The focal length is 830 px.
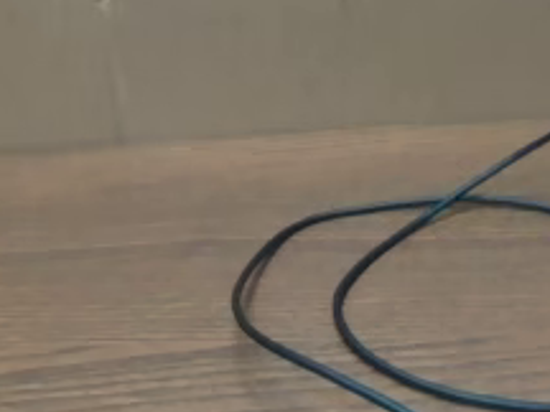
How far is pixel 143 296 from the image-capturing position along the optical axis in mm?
461

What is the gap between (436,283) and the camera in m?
0.448

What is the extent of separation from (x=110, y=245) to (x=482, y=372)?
24.0 centimetres

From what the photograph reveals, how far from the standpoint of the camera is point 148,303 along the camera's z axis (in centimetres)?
45.3

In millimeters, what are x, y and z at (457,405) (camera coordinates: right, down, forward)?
(77, 86, 367)

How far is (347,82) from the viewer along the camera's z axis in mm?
621

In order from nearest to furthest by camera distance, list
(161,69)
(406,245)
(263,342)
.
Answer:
(263,342) → (406,245) → (161,69)

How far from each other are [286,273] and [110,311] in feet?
0.328

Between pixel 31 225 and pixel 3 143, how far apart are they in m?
0.138

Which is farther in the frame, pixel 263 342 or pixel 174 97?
pixel 174 97

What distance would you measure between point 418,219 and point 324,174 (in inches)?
3.62

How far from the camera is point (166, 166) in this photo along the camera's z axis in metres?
0.611

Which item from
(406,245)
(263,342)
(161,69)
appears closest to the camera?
(263,342)

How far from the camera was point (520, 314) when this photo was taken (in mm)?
420

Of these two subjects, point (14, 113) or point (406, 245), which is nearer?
point (406, 245)

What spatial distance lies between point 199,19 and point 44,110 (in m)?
0.147

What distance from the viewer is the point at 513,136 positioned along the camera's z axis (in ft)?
1.963

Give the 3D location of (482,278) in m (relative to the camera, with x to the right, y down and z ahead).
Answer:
(0.108, 0.038, 0.449)

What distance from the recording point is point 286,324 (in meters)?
0.427

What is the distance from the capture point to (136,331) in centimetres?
43.3

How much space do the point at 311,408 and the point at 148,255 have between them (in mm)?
169

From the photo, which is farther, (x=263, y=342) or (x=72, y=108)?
(x=72, y=108)

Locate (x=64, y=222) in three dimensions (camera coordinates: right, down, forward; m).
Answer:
(-0.142, 0.011, 0.548)
